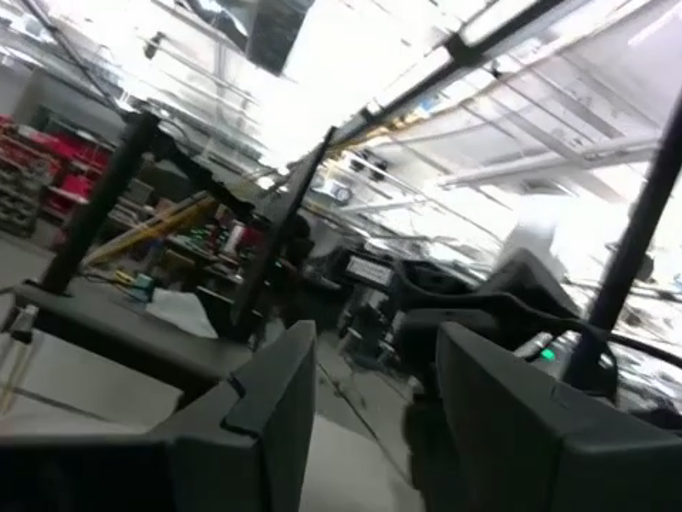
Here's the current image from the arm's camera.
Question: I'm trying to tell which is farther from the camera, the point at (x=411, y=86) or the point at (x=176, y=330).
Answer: the point at (x=411, y=86)

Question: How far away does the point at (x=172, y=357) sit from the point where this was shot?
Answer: 842 millimeters

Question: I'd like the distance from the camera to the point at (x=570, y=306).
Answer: 347 millimeters

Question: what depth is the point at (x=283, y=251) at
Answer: 929 millimeters

